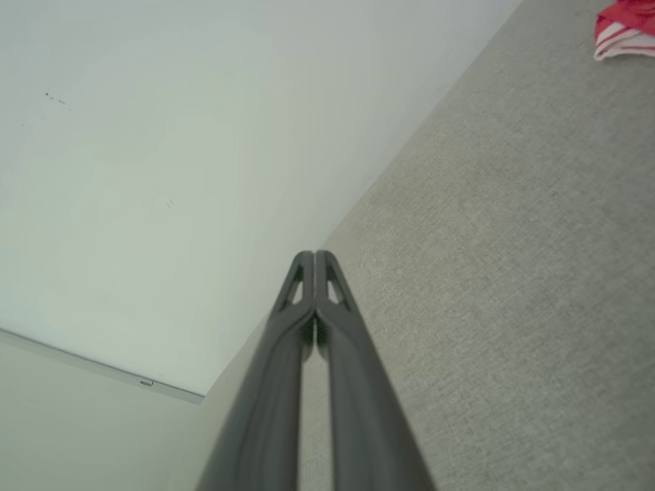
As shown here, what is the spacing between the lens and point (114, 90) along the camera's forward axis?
21.91 inches

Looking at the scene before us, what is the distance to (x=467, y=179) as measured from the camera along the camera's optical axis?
10.49 inches

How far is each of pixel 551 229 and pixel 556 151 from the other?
5.7 centimetres

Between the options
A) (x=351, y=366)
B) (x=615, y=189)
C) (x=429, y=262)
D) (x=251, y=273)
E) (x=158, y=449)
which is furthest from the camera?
(x=158, y=449)

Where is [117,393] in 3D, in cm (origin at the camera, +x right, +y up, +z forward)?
(-65.5, -46.1, 99.7)

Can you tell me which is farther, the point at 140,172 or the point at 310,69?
the point at 140,172

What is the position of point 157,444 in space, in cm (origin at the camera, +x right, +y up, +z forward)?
(-51.0, -59.7, 96.5)

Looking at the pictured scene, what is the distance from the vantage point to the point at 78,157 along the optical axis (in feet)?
2.04

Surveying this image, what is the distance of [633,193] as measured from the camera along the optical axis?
16.1cm

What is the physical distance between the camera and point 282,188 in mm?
671

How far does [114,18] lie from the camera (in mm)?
497

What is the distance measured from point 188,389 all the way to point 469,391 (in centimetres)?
111.2

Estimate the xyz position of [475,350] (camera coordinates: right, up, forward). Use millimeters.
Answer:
(85, -60, 195)

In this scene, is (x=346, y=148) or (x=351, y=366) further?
(x=346, y=148)

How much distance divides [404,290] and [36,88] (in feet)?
2.36

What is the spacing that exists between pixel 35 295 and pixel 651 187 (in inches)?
45.03

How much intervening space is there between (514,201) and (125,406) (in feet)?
3.90

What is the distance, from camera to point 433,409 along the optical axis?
7.87 inches

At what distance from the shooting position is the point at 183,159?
63.1 centimetres

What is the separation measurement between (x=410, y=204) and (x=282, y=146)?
0.37m

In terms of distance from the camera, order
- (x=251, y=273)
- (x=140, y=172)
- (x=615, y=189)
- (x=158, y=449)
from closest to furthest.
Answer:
1. (x=615, y=189)
2. (x=140, y=172)
3. (x=251, y=273)
4. (x=158, y=449)

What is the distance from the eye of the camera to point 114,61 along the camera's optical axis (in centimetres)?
53.1

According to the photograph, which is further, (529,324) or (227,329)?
(227,329)
